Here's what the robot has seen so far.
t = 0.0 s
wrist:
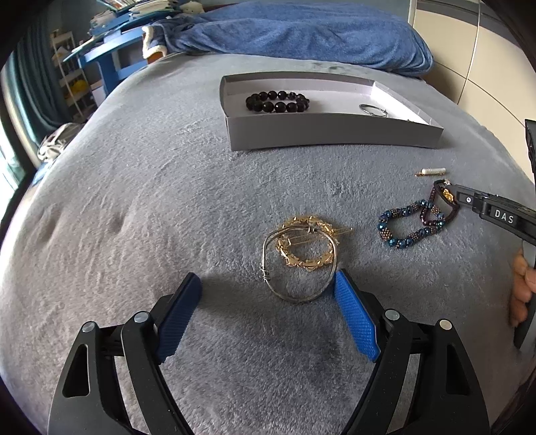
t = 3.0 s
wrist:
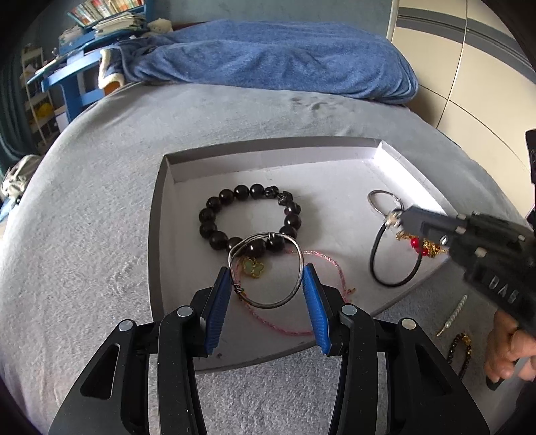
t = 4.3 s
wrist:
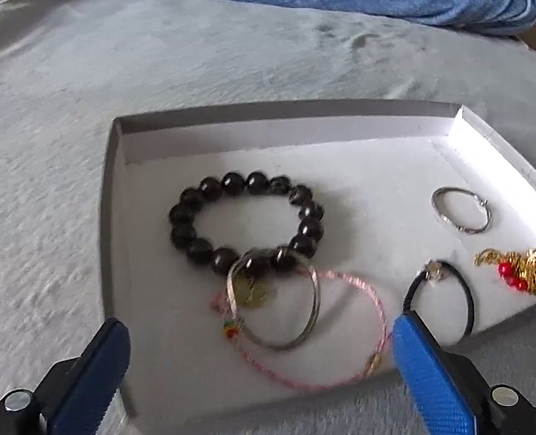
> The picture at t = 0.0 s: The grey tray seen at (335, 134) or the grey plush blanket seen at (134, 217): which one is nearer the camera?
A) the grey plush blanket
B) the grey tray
A)
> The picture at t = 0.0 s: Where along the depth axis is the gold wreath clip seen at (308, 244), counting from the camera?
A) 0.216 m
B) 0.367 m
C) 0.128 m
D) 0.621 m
C)
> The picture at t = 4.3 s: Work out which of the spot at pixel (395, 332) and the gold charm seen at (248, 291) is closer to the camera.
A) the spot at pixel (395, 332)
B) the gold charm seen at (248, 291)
A)
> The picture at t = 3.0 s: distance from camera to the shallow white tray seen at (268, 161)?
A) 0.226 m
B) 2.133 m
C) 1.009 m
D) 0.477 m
A)
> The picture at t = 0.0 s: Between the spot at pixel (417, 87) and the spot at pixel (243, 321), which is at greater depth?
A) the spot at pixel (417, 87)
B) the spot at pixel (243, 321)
A)
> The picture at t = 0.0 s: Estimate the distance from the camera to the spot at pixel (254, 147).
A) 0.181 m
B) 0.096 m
A)
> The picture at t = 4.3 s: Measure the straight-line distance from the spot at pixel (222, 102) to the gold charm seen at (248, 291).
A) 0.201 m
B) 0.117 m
A)
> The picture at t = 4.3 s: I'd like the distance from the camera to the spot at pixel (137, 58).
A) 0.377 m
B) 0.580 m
A)
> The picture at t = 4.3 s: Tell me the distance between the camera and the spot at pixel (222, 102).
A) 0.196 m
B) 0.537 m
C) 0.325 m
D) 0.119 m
C)
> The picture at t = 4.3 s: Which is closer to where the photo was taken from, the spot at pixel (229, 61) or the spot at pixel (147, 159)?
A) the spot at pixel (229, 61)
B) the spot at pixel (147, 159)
B)
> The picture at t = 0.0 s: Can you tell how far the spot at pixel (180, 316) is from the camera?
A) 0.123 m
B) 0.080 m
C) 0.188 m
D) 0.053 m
B)
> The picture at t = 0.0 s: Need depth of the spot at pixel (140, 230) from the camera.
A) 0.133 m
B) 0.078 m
A)
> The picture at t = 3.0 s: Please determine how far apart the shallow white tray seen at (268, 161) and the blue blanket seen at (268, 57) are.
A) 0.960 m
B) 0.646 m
B)
